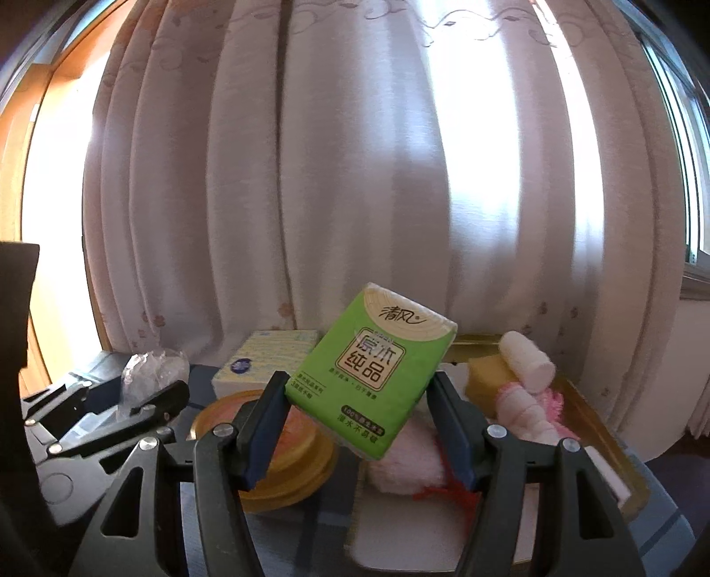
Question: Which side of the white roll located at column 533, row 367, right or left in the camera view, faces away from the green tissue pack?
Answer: right

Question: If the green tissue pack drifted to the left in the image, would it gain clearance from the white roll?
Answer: yes

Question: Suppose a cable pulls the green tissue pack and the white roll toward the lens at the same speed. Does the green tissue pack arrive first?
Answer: yes

